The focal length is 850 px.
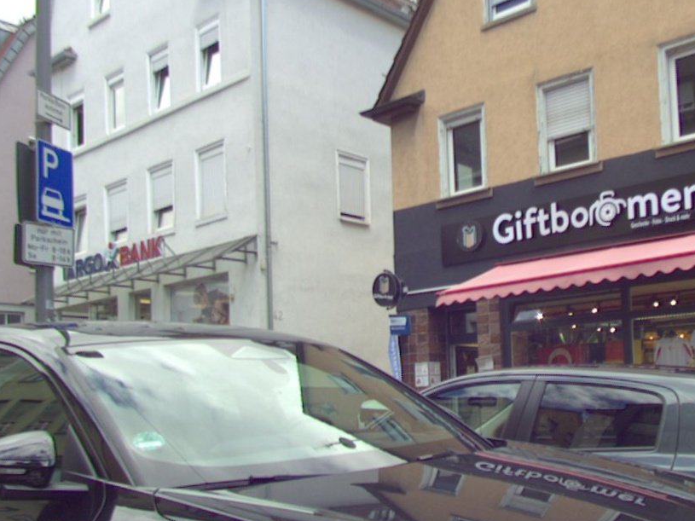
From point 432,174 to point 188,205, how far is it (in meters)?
7.25

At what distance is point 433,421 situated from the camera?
3246mm

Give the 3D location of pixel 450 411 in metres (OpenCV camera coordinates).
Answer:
(0.40, 0.56, 3.20)

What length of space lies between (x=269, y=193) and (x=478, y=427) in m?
15.8

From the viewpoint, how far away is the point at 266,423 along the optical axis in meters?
3.86

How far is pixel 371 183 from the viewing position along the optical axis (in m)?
21.3

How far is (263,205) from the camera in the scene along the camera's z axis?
1862 centimetres

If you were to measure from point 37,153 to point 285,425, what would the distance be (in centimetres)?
381

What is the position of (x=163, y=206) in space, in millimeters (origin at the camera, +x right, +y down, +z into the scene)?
(-4466, -1227, 21146)

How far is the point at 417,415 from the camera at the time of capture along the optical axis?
3.25 metres

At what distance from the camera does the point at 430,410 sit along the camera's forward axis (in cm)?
321

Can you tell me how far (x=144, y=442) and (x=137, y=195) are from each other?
18.0 m

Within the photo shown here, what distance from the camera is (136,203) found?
852 inches

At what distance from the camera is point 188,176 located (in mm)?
20434

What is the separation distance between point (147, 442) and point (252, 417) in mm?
743

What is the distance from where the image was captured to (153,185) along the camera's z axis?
70.7 ft

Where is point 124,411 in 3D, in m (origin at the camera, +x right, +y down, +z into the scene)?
(-1.18, 0.78, 4.49)
